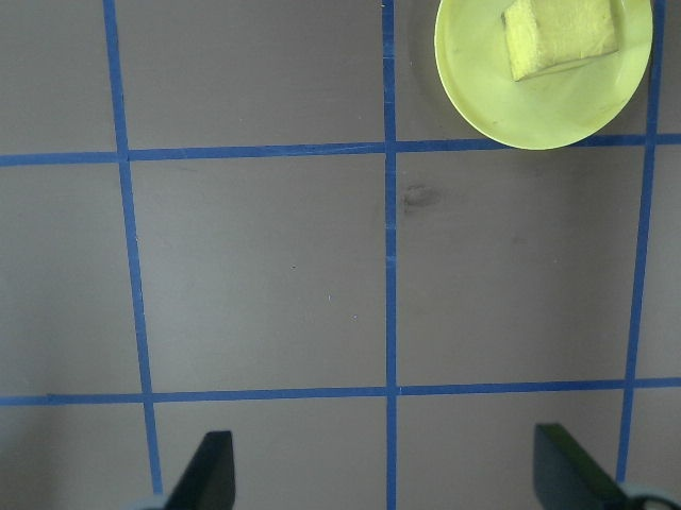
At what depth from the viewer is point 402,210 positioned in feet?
1.501

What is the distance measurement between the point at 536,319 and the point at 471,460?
163 mm

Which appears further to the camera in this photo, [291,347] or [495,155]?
[291,347]

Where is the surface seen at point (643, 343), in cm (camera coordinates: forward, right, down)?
(48.4, 29.5, 8.8)

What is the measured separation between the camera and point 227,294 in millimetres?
473

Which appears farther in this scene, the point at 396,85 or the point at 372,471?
the point at 372,471

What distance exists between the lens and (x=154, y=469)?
1.673ft

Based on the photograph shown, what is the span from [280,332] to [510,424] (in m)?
0.252

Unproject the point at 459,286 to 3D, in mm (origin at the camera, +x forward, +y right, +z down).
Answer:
(472, 110, 31)

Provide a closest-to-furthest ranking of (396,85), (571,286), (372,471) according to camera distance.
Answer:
(396,85) < (571,286) < (372,471)

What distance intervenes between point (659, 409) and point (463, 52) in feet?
1.328

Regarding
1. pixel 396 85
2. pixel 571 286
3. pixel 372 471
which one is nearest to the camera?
pixel 396 85

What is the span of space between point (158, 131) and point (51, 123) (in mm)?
96

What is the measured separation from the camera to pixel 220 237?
1.517 feet

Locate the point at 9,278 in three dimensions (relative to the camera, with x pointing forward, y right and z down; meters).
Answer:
(0.469, -0.322, 0.024)

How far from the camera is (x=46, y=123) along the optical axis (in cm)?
44.2

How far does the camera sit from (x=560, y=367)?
0.489m

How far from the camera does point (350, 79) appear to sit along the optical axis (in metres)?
0.435

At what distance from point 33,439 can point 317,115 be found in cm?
43.7

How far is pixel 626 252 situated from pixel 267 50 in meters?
0.380

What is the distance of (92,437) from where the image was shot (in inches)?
19.79

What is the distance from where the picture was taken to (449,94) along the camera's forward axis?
1.367ft

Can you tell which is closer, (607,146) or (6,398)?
(607,146)
